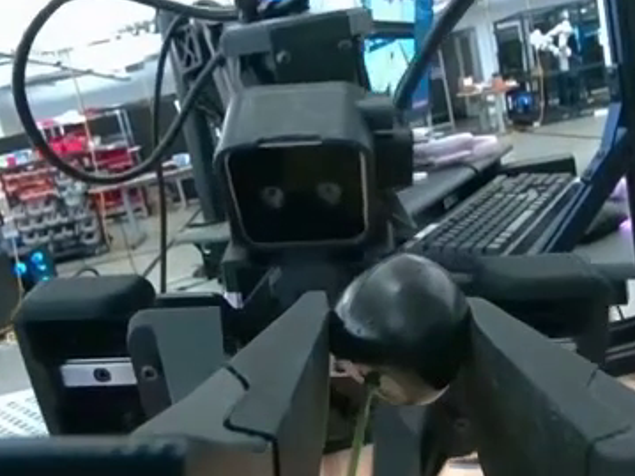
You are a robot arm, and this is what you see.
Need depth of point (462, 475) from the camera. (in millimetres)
474
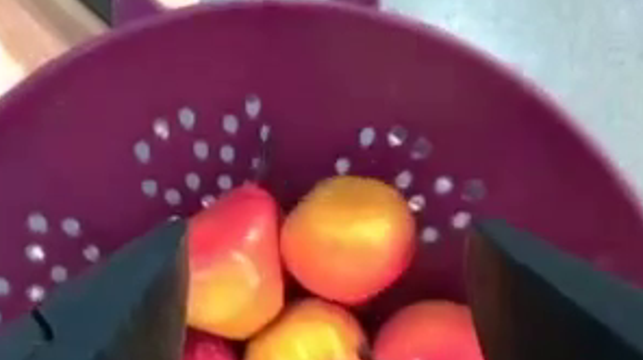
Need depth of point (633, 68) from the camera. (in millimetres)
1355
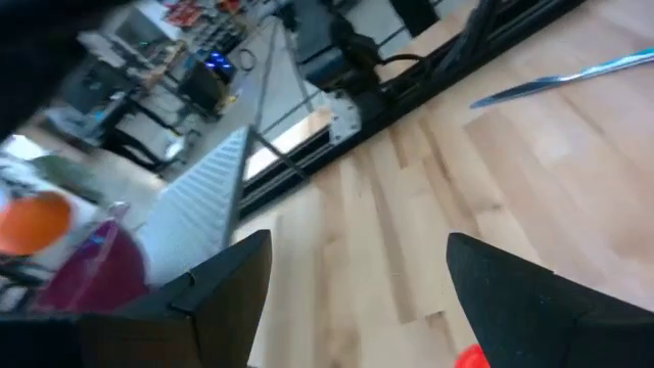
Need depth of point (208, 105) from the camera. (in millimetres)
4158
